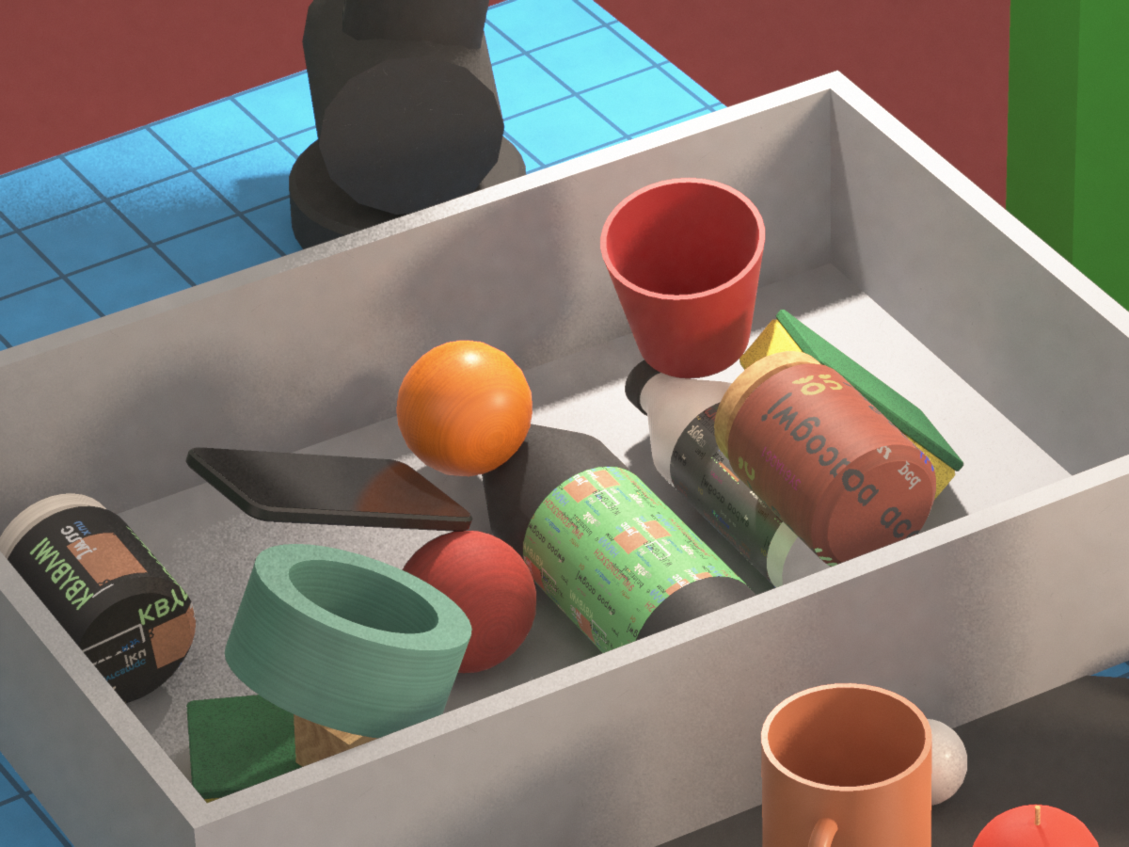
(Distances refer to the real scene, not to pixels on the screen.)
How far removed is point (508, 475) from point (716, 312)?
14.5 centimetres

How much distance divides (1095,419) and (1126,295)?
47.05 inches

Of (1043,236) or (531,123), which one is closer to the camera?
(531,123)

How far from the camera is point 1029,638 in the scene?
102.21 inches

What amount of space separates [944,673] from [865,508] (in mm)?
91

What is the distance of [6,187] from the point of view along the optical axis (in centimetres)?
304.0

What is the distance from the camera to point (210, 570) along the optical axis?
2724mm

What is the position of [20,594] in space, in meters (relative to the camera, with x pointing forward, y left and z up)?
(2.519, 0.265, -0.083)

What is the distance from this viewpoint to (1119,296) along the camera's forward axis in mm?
3905

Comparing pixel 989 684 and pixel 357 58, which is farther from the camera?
pixel 357 58

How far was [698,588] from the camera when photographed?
257.3cm

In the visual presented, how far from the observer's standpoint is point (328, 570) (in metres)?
2.514

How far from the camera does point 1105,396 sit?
2.710 meters

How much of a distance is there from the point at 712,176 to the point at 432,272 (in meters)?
0.177

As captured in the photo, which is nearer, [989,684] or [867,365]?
[989,684]

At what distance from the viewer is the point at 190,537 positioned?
2.749 metres

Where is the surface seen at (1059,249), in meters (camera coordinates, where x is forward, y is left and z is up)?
(3.868, -0.370, 0.130)
